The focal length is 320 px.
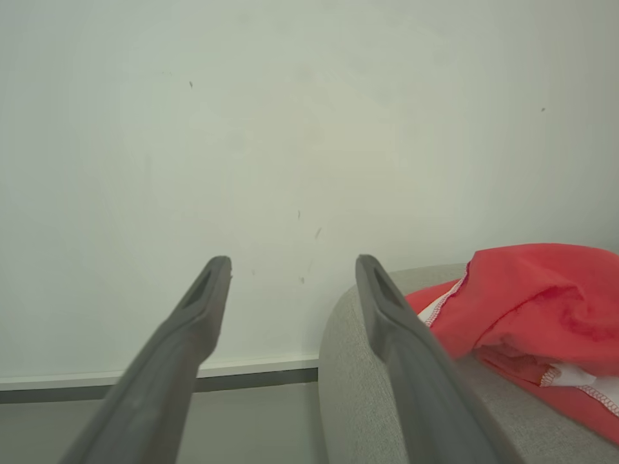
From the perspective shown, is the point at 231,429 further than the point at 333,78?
Yes

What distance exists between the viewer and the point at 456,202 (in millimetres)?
550

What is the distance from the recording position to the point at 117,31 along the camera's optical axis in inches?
16.45

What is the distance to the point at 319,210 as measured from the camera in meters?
0.532

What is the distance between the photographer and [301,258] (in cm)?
56.0

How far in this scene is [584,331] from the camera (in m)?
0.195

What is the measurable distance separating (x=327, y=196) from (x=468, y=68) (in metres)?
0.280

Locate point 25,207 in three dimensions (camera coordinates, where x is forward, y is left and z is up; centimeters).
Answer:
(48.2, 45.5, 4.0)

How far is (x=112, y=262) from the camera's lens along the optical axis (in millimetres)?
528

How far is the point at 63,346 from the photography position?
1.890ft

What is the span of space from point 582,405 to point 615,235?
587mm

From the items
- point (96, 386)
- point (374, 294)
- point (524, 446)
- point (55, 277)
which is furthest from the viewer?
point (96, 386)

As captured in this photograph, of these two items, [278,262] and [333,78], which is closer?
[333,78]

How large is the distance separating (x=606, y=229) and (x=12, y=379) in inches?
48.52

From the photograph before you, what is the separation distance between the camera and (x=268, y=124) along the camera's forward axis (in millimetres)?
479

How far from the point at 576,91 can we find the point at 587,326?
487 millimetres

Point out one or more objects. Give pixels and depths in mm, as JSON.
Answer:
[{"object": "skirting board", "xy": [252, 370], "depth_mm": 619}, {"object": "pale wall", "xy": [213, 129], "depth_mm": 474}]

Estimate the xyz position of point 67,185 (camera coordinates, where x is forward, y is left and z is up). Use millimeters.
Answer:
(478, 378, 73)
